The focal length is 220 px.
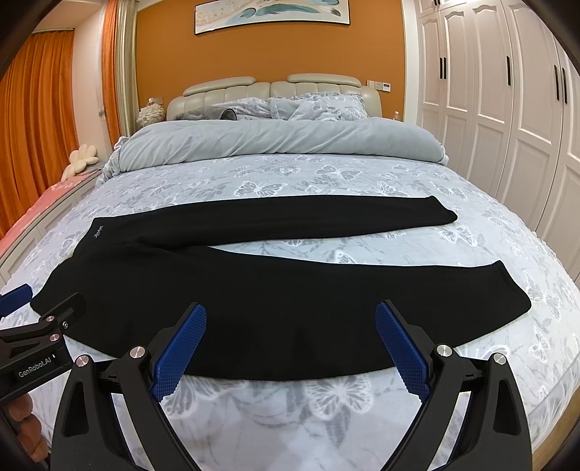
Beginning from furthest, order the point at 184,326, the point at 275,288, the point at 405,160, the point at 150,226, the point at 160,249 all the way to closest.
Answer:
1. the point at 405,160
2. the point at 150,226
3. the point at 160,249
4. the point at 275,288
5. the point at 184,326

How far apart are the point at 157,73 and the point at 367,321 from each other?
2.650m

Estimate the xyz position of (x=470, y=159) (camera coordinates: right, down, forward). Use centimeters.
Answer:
(136.4, -63.9, 121.8)

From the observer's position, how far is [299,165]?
2.463 ft

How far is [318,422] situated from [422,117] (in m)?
2.557

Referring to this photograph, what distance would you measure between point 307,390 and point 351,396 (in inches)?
1.72

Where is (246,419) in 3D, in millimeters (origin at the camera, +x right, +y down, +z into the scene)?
(-41, 161, 157)

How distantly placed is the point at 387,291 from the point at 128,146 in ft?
4.351

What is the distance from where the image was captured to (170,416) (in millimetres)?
148

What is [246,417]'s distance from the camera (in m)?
0.158

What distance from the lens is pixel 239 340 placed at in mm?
226

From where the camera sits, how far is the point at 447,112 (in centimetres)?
134.4

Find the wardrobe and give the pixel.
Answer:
(507, 120)

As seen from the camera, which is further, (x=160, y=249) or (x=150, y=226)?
(x=150, y=226)

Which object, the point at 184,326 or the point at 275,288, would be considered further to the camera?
the point at 275,288

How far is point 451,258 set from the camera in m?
0.326

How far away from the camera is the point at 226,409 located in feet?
0.537

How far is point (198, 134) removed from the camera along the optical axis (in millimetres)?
916
